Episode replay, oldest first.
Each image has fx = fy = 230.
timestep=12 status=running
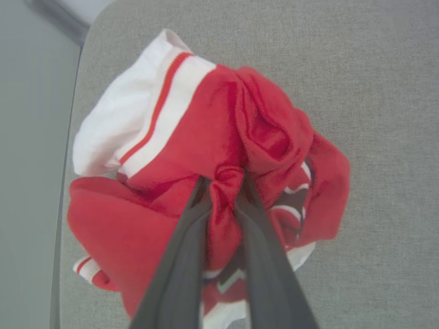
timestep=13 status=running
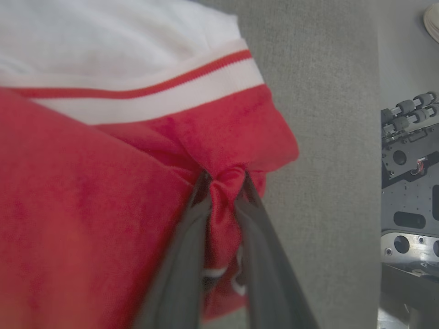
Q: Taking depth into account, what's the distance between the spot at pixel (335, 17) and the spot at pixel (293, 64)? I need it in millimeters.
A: 56
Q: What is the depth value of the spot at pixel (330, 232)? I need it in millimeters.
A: 129
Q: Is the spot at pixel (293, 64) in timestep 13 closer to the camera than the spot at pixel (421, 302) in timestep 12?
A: yes
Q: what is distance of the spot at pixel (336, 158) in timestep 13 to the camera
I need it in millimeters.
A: 137
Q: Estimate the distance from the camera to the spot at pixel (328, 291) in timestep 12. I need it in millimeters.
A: 188
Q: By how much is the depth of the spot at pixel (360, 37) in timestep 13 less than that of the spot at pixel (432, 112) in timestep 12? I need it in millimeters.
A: 34
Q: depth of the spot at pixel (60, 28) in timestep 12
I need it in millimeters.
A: 533
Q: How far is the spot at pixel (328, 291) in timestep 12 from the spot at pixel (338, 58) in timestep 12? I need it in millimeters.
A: 219
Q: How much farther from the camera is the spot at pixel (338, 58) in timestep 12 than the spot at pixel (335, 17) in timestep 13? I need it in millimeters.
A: 58
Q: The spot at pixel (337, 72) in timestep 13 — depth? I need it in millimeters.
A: 146
